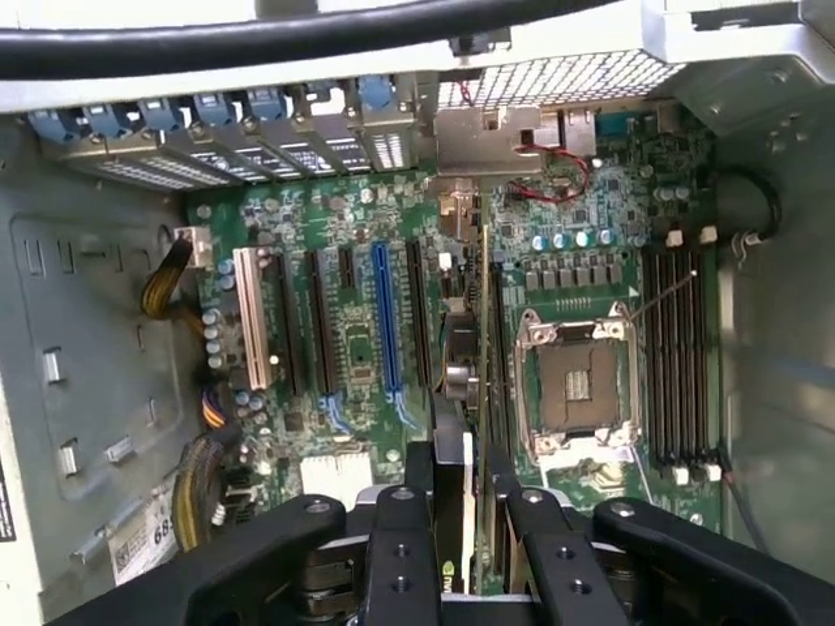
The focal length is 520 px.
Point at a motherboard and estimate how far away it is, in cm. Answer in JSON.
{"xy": [343, 294], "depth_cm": 32.0}
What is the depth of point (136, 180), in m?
0.257
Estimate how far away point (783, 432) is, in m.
0.273
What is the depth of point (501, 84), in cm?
20.9
